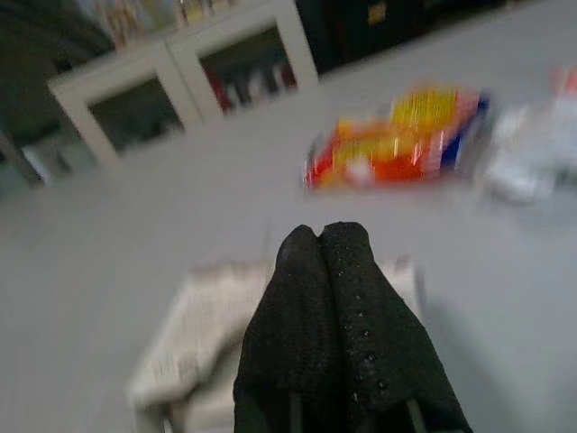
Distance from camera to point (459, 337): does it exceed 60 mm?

yep

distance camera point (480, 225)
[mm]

roughly 175 mm

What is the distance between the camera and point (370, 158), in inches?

roughly 9.6 in

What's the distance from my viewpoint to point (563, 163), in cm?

roughly 17.0 cm

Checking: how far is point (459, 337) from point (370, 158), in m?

roughly 0.141 m

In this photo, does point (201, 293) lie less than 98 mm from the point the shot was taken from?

nope

